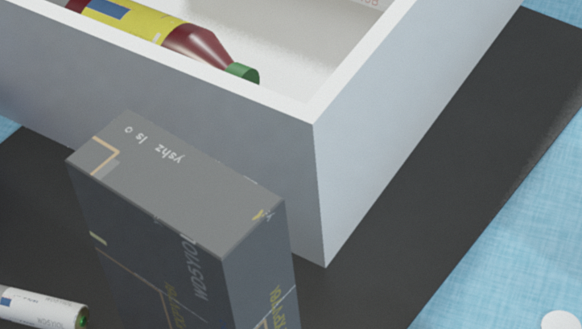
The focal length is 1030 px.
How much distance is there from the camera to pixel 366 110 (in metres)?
0.564

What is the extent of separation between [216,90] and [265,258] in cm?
13.8

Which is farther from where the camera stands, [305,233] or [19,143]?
[19,143]

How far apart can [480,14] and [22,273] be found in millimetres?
330

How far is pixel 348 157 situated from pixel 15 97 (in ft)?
0.790

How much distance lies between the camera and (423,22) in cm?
58.8

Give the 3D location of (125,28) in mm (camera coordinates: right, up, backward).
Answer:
(-107, 88, -669)

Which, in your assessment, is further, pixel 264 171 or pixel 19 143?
pixel 19 143

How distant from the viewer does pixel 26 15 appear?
0.594 meters

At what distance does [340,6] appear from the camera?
2.462 ft

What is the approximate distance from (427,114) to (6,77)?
270 mm

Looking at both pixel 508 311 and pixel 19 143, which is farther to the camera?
pixel 19 143

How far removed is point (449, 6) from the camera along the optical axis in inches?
24.22

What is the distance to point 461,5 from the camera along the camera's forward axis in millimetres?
633

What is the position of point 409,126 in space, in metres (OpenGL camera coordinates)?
(0.072, 0.023, -0.633)

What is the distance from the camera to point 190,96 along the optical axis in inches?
21.84

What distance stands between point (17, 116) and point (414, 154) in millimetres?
266

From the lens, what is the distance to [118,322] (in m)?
0.585

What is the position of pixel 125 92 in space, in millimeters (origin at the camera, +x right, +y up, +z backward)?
(-94, 41, -590)

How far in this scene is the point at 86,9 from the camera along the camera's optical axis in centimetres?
68.4

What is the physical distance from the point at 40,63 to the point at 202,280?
25.5 cm
